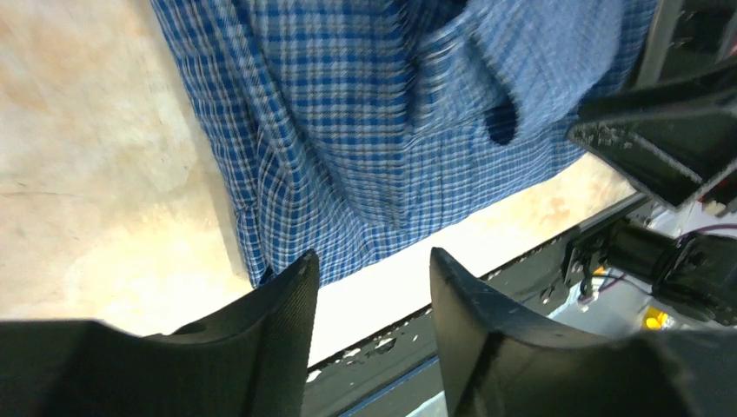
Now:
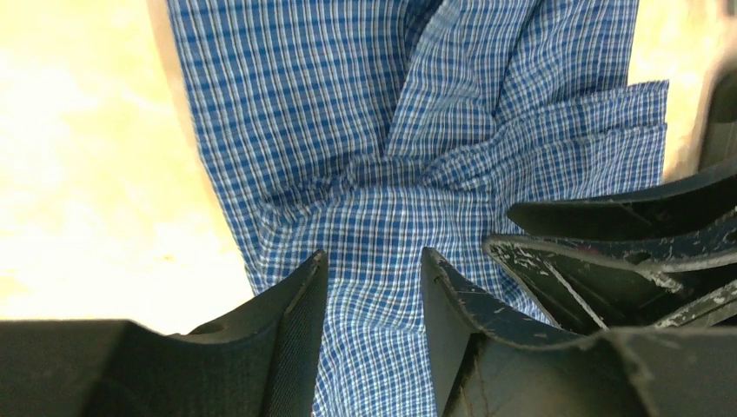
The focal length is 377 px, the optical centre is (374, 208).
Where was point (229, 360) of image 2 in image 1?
on the gripper
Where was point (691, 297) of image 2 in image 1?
moved
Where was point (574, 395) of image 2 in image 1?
on the gripper
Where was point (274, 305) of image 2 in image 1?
on the gripper
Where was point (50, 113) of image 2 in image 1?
out of view
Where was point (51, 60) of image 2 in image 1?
out of view
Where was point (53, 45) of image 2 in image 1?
out of view
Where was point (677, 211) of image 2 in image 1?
out of view
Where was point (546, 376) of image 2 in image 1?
on the gripper
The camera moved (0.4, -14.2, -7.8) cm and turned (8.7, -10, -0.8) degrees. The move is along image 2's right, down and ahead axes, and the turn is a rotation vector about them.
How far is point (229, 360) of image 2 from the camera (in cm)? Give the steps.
Match in image 1: it moves with the camera, so can't triangulate
Estimated depth ≈ 4.8 cm
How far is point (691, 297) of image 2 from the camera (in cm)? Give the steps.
Match in image 1: it moved, so can't triangulate
Estimated depth ≈ 14.6 cm
